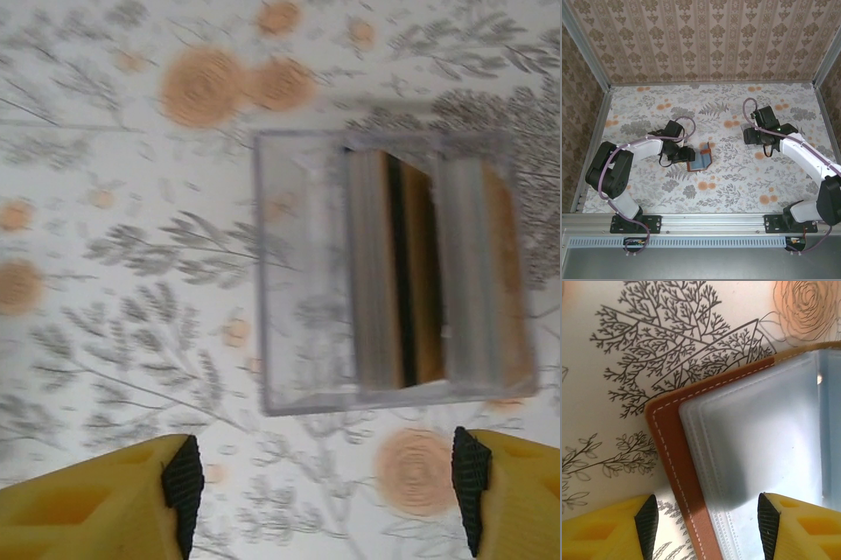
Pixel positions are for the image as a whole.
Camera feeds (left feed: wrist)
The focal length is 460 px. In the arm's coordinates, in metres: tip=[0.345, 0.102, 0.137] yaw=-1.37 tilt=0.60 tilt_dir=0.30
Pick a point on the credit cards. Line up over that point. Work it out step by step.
Credit cards: at (473, 274)
Where the gripper would land: (341, 397)
Gap right in the image ≈ 0.049 m
Gap up in the image ≈ 0.047 m
Image right, in the arm's axes = (cos(yaw), sin(yaw)) = (cos(-1.37), sin(-1.37)) = (0.199, -0.980)
Image up, in the arm's axes = (-sin(yaw), cos(yaw)) = (0.980, 0.199)
Move = gap right * image right + gap up * image up = 0.049 * (0.199, -0.980) + 0.047 * (0.980, 0.199) = (0.056, -0.039) m
New position = tip + move = (0.345, 0.102) + (0.056, -0.039) = (0.401, 0.063) m
Distance to move = sqrt(0.056^2 + (-0.039)^2) = 0.068 m
Already lined up (within 0.02 m)? 0.068 >= 0.02, so no
